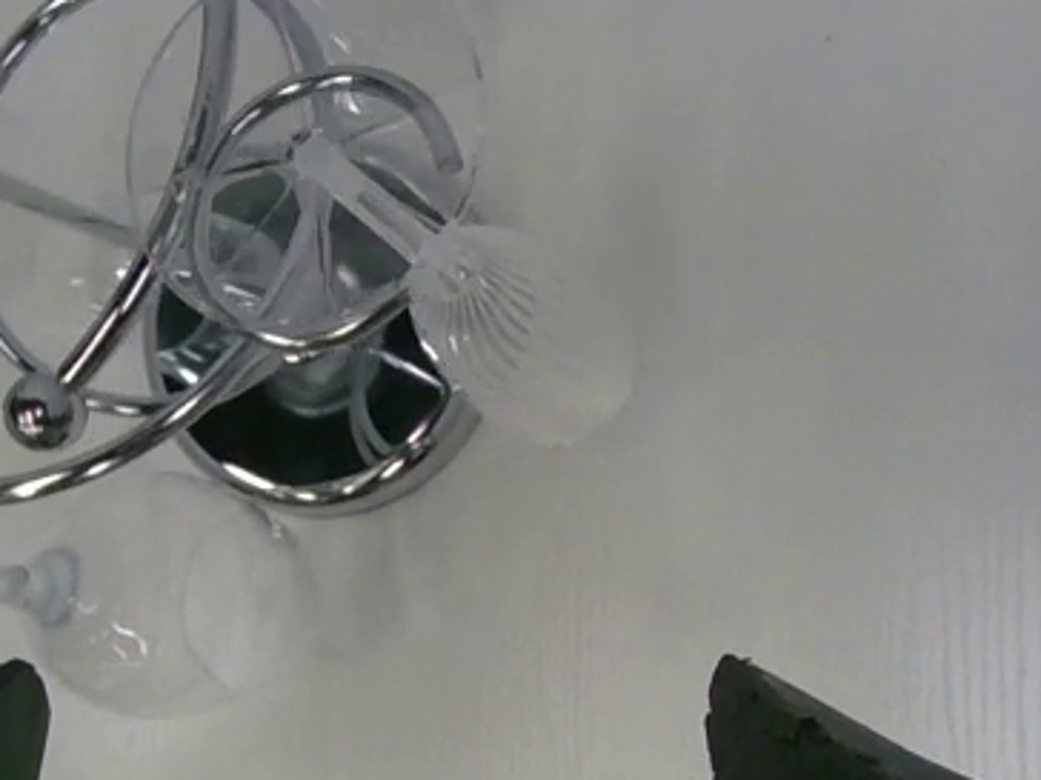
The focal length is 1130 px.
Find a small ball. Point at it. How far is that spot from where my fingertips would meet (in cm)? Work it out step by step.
Where the fingertips would meet: pixel (375, 684), depth: about 14.9 cm
Small ball: pixel (44, 415), depth: about 18.6 cm
Forward = object depth - fingertip depth = 18.6 - 14.9 = 3.7 cm
Right of the fingertips: about -5.6 cm
Down from the fingertips: about -4.0 cm
Straight-line distance = sqrt(forward^2 + right^2 + down^2) = sqrt(3.7^2 + (-5.6)^2 + (-4.0)^2) = 7.8 cm
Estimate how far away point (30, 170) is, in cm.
49.0
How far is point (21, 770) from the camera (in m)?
0.139
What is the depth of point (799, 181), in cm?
39.0
